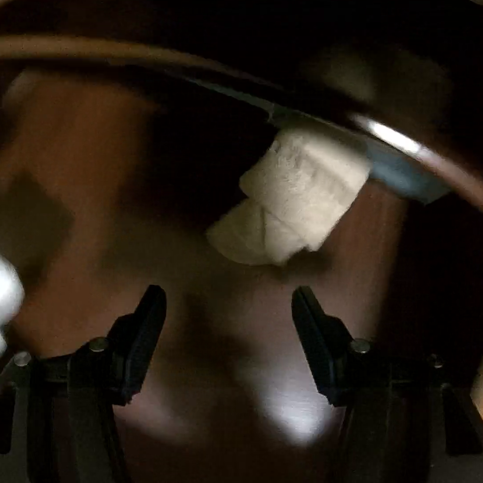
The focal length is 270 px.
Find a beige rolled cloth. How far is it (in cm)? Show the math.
Pixel: (296, 204)
Edge pixels: (250, 168), (332, 229)
Size in pixels = √((332 - 250)² + (229 - 168)²) = 102 px
Actual size ≈ 5.0 cm
Depth = focal length × actual size / size in pixels = 270 × 5.0 / 102 = 13.2 cm
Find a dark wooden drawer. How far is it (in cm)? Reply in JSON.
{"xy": [92, 182], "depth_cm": 15.8}
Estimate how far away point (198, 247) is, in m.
0.150
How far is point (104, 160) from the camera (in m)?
0.162
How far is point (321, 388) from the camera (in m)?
0.071
